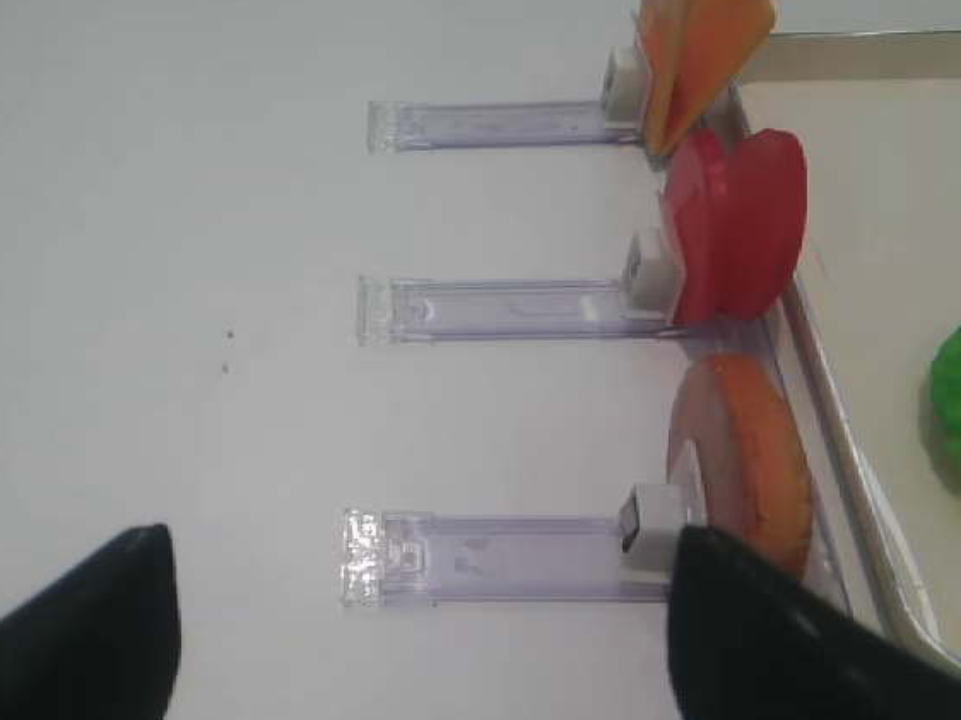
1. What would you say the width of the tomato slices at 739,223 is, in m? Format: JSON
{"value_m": 0.058}
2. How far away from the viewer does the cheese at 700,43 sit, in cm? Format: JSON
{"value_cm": 41.9}
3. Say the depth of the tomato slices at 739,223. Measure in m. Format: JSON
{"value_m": 0.340}
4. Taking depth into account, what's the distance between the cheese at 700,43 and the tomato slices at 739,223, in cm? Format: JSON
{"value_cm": 12.9}
